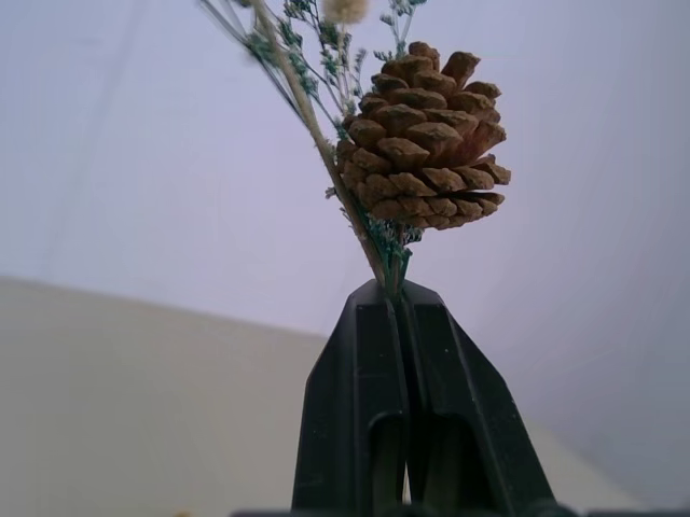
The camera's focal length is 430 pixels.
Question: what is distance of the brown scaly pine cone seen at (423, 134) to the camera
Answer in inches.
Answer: About 3.4 in.

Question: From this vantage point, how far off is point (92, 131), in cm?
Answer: I'd say 41.9 cm.

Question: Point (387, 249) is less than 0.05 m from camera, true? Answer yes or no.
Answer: No.

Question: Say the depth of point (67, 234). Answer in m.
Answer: 0.439 m.

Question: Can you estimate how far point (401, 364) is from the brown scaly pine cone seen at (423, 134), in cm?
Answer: That's roughly 4.6 cm.

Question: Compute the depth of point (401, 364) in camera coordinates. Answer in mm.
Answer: Roughly 68 mm.

